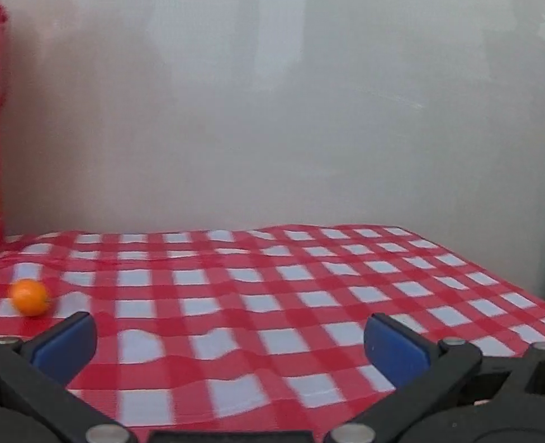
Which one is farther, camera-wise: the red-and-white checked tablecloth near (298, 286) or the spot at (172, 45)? The farther one is the spot at (172, 45).
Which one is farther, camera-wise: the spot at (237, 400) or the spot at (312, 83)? The farther one is the spot at (312, 83).
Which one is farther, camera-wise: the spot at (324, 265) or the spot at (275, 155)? The farther one is the spot at (275, 155).
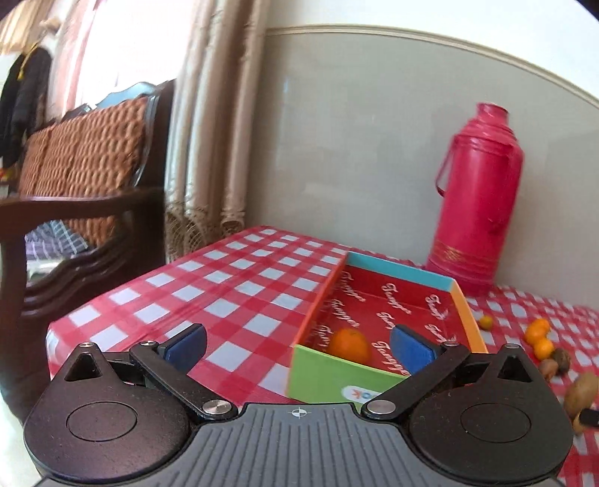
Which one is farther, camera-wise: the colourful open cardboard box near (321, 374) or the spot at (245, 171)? The farther one is the spot at (245, 171).
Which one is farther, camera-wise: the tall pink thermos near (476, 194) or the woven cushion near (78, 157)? The farther one is the woven cushion.
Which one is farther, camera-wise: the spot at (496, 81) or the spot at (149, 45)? The farther one is the spot at (149, 45).
